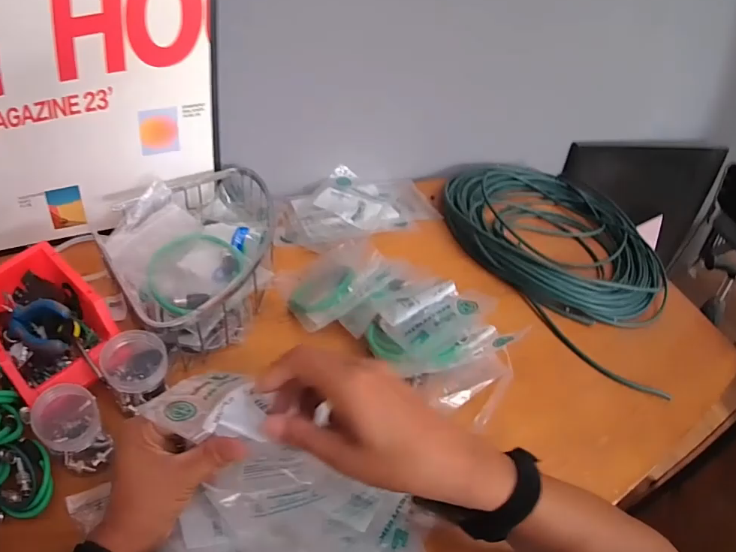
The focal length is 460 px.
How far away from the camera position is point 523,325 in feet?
1.837

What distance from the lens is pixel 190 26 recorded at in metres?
0.457

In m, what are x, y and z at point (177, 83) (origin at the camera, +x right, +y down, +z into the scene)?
(-0.229, -0.235, 0.497)

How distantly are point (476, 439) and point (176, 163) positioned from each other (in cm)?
49.5

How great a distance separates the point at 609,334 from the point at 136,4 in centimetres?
74.6

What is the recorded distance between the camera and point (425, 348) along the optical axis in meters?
0.442

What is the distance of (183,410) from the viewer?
0.299 metres

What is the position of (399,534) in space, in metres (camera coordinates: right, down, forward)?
(0.032, 0.217, 0.345)

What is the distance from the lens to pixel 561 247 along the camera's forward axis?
72.8 cm

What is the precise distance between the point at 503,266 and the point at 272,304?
1.050 feet

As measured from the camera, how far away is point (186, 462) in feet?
0.937

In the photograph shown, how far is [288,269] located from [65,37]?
0.402 m

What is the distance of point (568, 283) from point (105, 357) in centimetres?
59.3

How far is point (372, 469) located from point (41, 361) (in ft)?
1.088

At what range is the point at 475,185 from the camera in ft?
2.565

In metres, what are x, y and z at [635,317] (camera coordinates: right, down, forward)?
(0.413, 0.069, 0.625)

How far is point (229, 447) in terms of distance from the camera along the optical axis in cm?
29.5

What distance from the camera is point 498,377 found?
0.482 m
